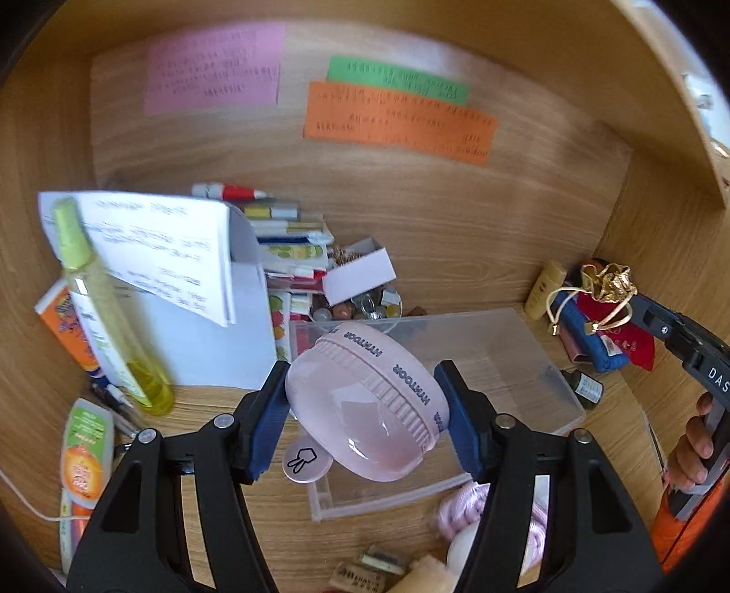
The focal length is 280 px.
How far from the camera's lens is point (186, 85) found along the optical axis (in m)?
0.170

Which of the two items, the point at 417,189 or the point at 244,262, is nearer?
the point at 244,262

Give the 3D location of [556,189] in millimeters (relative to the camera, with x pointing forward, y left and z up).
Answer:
(318, -280, 154)

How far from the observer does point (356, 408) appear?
79 mm

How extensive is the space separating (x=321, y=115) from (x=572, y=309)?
43.8 cm

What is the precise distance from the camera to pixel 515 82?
0.215m

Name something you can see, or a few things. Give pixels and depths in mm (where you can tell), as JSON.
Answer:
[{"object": "pink round case", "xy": [369, 405], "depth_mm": 79}, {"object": "desk", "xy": [283, 515], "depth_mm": 172}, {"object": "yellow spray bottle", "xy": [114, 329]}, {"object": "clear plastic box", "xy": [524, 360]}]

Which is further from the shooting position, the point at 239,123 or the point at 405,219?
the point at 405,219

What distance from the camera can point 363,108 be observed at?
229 millimetres

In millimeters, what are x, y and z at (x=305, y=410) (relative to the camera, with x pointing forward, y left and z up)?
(86, 20, -38)

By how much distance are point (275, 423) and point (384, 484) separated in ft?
0.584

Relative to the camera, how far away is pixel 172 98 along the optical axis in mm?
174

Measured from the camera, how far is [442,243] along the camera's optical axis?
35.0 centimetres

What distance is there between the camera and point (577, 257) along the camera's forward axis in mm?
410

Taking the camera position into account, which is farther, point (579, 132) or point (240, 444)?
point (579, 132)

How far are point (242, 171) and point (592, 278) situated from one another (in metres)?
0.523

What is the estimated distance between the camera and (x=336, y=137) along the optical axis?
0.245 meters

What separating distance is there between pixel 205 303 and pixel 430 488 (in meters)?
0.175
